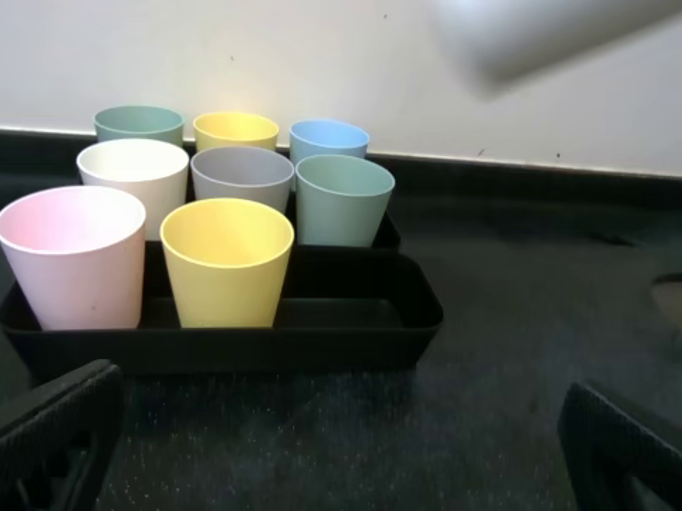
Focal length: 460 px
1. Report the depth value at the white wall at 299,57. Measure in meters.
I'd say 0.449m.
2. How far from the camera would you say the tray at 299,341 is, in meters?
Close to 0.271m.
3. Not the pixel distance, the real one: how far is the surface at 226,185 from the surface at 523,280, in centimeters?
I'd say 28.5cm.
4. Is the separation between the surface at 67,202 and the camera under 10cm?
No
